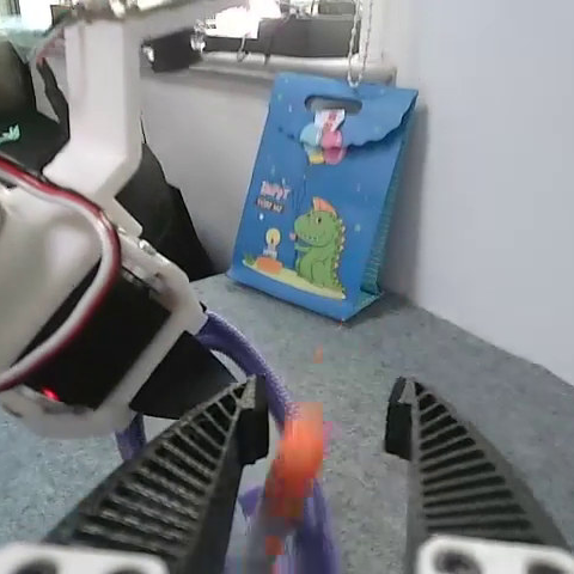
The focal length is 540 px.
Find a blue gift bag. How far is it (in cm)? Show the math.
Location: (322, 197)
Endpoints: (298, 305), (349, 84)
Size in pixels = √((349 − 298)² + (305 − 84)²) = 227 px
Physical size ≈ 24.1 cm
Distance = focal length × physical size / size in pixels = 540 × 24.1 / 227 = 57.3 cm
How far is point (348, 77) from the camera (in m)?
0.577
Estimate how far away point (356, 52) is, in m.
0.590
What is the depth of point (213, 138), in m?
0.823
